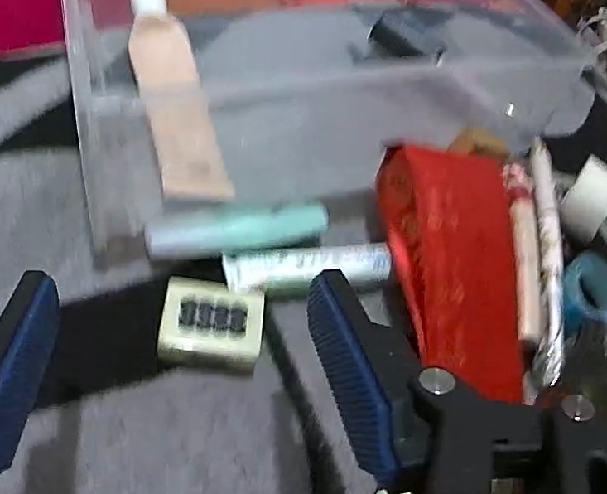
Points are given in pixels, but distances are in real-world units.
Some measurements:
The Euclidean distance from the point at (29, 176) to the point at (320, 113) measures 0.121 m.
The estimated depth of the point at (320, 113) from the camera is 0.177 m.
When the point at (29, 176) and the point at (105, 101) are compared by distance to the camera, the closer is the point at (105, 101).
Relative to the point at (294, 122), the point at (578, 322) is further back by 0.031 m.
In this image, the depth of the point at (391, 152) is roughly 0.203 m.
